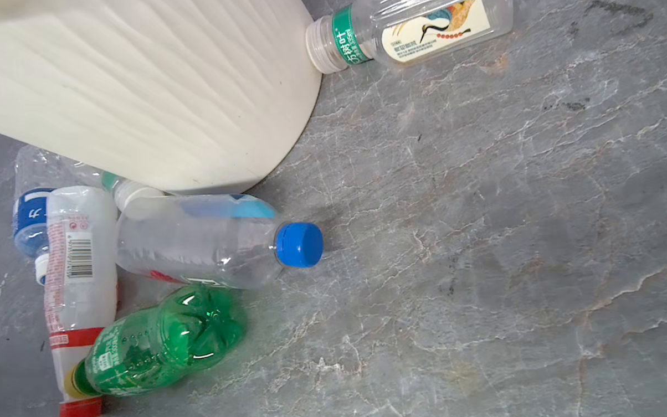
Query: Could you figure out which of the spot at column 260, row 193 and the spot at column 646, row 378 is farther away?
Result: the spot at column 260, row 193
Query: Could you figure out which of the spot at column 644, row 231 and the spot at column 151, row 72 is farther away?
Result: the spot at column 151, row 72
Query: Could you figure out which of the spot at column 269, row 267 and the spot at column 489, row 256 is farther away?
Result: the spot at column 269, row 267
